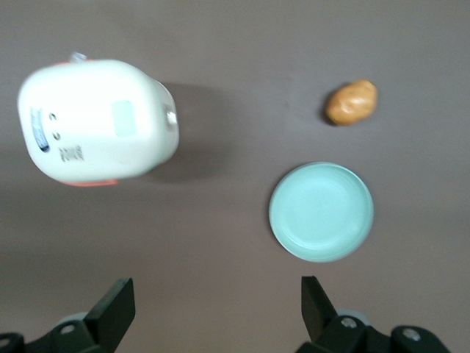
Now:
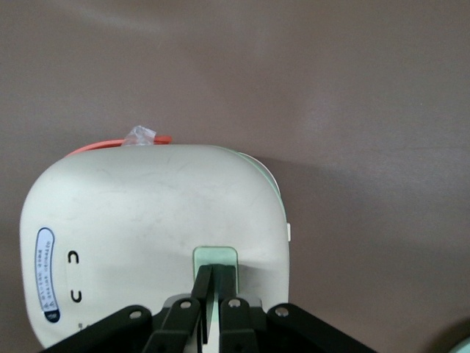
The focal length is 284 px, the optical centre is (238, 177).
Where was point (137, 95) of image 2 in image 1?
[78, 45]
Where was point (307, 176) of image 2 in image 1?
[194, 91]
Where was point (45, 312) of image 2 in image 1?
[41, 148]
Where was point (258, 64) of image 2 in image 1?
[156, 20]
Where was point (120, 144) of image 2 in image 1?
[67, 62]
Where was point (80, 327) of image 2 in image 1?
[61, 152]
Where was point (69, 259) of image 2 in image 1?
[50, 119]
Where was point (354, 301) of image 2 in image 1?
[229, 166]
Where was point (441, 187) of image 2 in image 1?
[271, 91]
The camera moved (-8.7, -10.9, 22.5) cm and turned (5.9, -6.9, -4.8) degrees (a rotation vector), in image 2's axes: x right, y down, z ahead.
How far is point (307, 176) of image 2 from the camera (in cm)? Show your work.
Match in image 1: (194, 91)
Lens distortion: small
Corrected for the turn = (194, 91) rotated by (-5.9, 6.9, 4.8) degrees = (235, 121)
Disparity in x = 235 - 307 = -72 px
Pixels from centre = 235 - 238 = -3 px
Depth = (focal length * move right - pixels from centre * move ahead) / disparity = (284 * (-8.7) - (-3) * 22.5) / (-72) = (-2470.8 - (-67.5)) / (-72) = -2403.3 / (-72) = 33.4 cm
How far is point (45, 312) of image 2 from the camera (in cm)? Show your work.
Match in image 1: (41, 148)
Lens distortion: small
Corrected for the turn = (41, 148) rotated by (-5.9, 6.9, 4.8) degrees = (91, 165)
Disparity in y = 165 - 312 = -147 px
Pixels from centre = 165 - 177 = -12 px
Depth = (focal length * move down - pixels from centre * move ahead) / disparity = (284 * (-10.9) - (-12) * 22.5) / (-147) = (-3095.6 - (-270)) / (-147) = -2825.6 / (-147) = 19.2 cm
